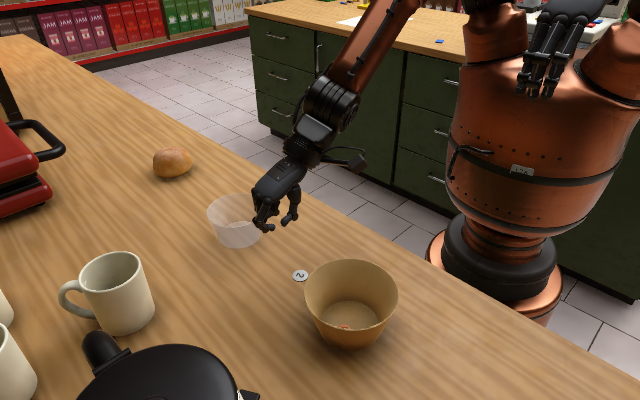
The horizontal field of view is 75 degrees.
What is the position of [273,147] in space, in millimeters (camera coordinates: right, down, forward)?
(-328, -370, 2931)

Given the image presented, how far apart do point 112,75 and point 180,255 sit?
165.94 inches

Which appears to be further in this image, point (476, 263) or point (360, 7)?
point (360, 7)

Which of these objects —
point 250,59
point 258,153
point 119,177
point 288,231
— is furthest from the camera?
point 250,59

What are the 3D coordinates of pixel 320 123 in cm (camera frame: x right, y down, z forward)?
(0.1, -11.6, 63.1)

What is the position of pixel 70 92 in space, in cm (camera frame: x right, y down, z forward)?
(-83.7, -36.1, 139.4)

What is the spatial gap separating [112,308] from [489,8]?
928 mm

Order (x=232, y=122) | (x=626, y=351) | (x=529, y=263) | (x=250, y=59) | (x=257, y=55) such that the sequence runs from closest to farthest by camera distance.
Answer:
(x=529, y=263), (x=626, y=351), (x=257, y=55), (x=232, y=122), (x=250, y=59)

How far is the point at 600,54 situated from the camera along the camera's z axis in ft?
2.571

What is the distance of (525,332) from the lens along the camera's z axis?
0.592m

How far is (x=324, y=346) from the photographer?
1.891ft

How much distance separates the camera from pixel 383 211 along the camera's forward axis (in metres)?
2.301

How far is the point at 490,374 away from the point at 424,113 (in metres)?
1.585

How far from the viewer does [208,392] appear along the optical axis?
29.0cm

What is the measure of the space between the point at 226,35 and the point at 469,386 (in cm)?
542.6

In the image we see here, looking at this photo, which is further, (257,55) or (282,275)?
(257,55)

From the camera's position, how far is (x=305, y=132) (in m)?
0.623

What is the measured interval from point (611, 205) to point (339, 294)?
4.610 ft

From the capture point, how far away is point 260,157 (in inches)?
110.84

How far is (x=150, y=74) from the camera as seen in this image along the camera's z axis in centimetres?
426.2

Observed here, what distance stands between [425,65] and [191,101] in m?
2.419

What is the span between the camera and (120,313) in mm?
564

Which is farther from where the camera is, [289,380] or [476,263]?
[476,263]
